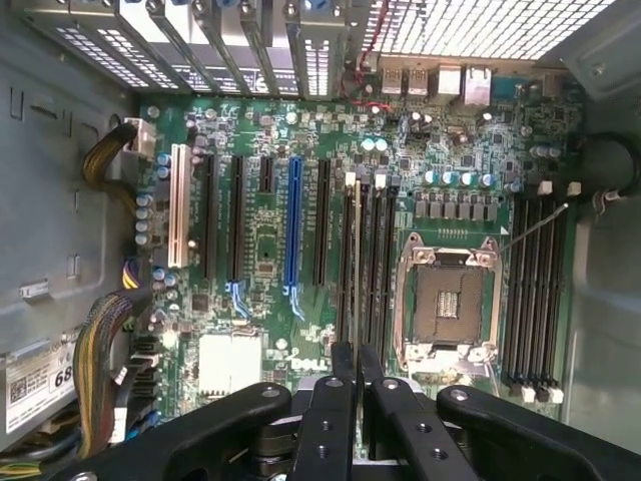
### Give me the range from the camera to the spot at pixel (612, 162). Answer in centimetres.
25.5 centimetres

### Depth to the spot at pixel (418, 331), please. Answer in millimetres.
289 millimetres

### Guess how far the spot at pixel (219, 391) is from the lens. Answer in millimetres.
288 millimetres

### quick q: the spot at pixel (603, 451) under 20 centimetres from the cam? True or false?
true

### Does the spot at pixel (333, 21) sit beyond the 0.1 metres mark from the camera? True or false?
true

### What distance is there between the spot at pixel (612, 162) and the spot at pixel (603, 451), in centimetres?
24.2 centimetres

